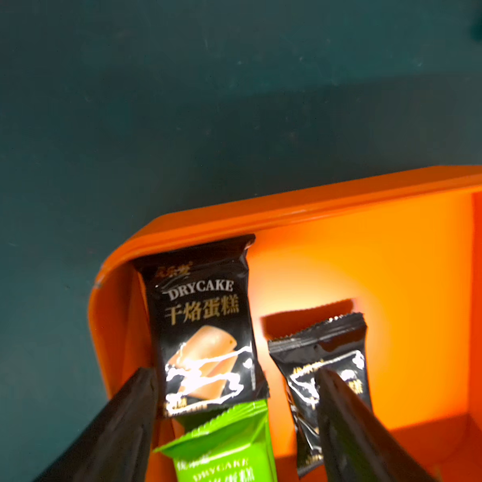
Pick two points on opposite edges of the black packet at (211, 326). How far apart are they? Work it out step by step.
Real span: about 4.1 cm
Endpoints: (151, 337), (251, 319)
Span in pixels = sqrt((251 - 151)^2 + (337 - 319)^2) = 102 px
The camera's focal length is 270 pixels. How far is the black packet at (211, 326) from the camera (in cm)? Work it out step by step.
Distance = focal length * real span / span in pixels = 270 * 4.1 / 102 = 10.9 cm
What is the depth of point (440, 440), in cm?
17.0
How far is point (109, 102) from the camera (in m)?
0.12
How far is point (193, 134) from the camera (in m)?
0.13
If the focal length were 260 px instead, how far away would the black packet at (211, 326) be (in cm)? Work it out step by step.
Distance = focal length * real span / span in pixels = 260 * 4.1 / 102 = 10.5 cm
